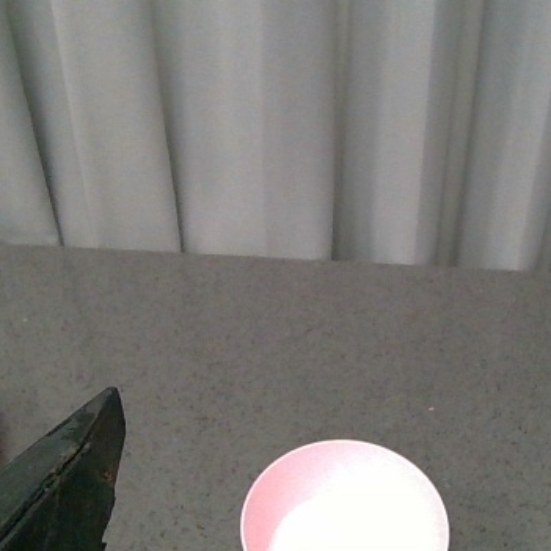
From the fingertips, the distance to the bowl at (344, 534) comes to 348 millimeters.
